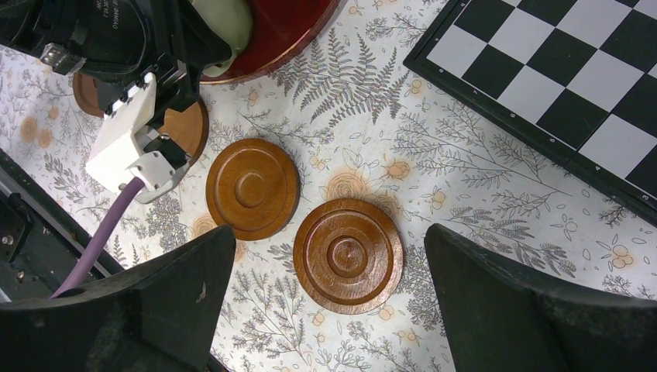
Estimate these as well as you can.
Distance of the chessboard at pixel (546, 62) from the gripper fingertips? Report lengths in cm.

24.1

